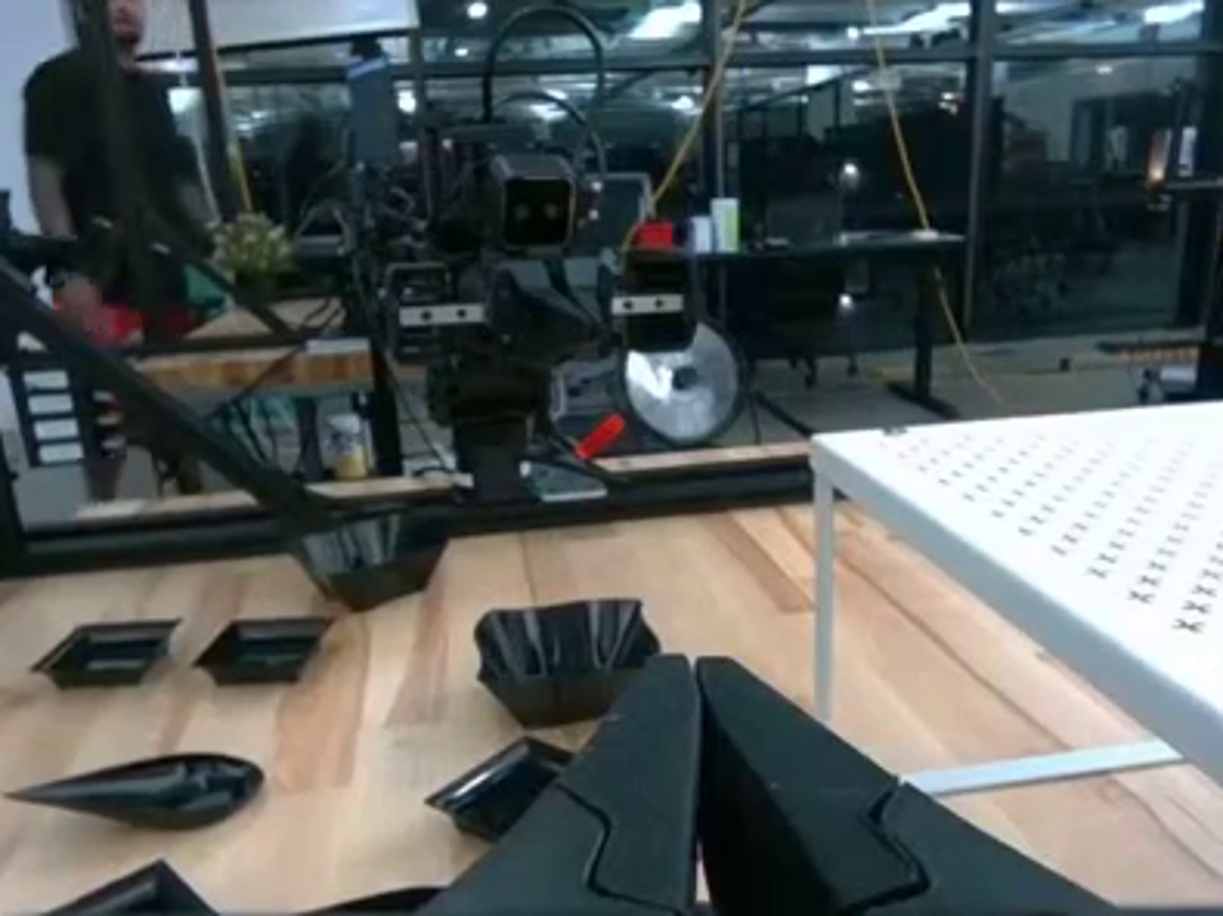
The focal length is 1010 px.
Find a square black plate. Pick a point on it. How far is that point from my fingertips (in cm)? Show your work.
Where the fingertips would meet: at (716, 710), depth ≈ 10.9 cm
Square black plate: at (109, 651), depth ≈ 57.2 cm
Ahead = object depth - fingertip depth = 57.2 - 10.9 = 46.3 cm
Right of the fingertips ≈ -30.0 cm
Down from the fingertips ≈ 4.6 cm
Total distance = √(ahead² + right² + down²) = √(46.3² + (-30.0)² + 4.6²) = 55.4 cm
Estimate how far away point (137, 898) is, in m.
0.357
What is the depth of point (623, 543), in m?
0.731
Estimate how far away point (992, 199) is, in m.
4.587
